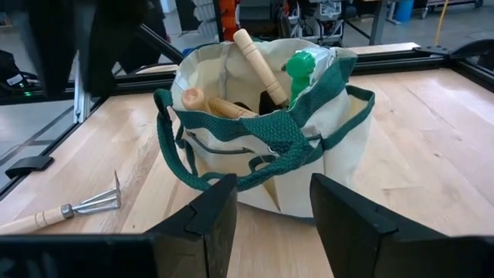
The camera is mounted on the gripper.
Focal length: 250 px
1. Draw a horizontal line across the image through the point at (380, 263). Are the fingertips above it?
yes
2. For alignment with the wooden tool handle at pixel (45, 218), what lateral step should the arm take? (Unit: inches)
left: 9.0 inches
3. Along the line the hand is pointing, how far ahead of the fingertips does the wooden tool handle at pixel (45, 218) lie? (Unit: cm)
about 12.2 centimetres
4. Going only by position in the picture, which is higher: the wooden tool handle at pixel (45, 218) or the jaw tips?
the jaw tips
